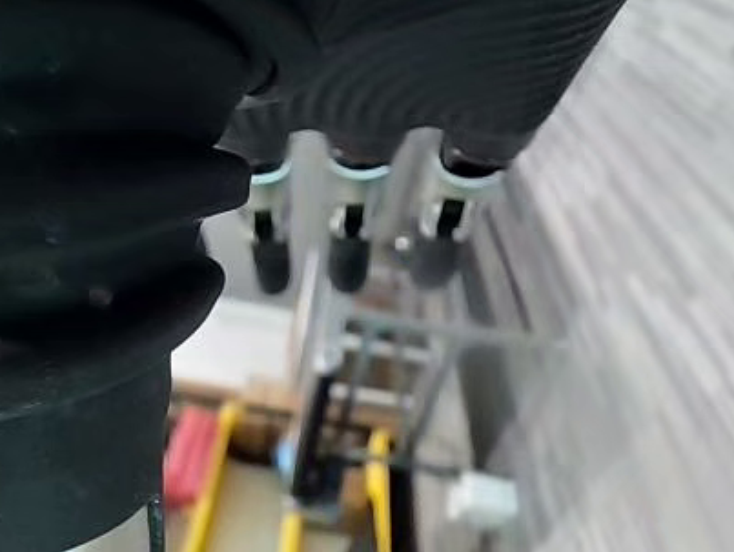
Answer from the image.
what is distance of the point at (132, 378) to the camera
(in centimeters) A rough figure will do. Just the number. 6
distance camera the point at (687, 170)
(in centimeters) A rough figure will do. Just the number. 122
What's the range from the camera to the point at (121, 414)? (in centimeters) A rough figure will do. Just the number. 6
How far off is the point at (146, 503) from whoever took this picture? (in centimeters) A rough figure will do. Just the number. 7
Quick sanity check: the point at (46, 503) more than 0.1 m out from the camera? no
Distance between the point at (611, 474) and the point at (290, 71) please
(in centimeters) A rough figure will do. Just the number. 132
